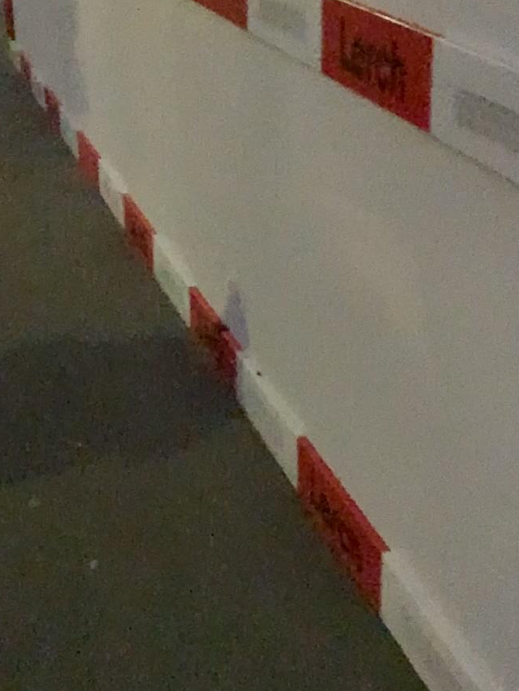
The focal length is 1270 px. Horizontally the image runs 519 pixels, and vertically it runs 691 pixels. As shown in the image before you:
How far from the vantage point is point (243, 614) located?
247 centimetres

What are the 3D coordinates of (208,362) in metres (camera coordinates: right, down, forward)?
(-0.14, 0.05, 3.43)

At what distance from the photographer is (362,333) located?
2.37 m

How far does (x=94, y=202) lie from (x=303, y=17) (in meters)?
2.54

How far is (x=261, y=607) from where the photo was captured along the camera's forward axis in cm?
249

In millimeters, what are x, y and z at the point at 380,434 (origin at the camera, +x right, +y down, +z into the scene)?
(226, 166, 2360)

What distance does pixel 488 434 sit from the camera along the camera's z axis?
1.92 m

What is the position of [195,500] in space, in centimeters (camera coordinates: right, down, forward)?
(-14, 35, 286)

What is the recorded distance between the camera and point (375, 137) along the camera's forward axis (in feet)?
7.19

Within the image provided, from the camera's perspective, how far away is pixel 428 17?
1.90m

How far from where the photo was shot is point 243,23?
2865mm

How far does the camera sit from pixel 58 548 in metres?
2.69

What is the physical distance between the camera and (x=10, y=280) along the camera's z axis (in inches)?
164
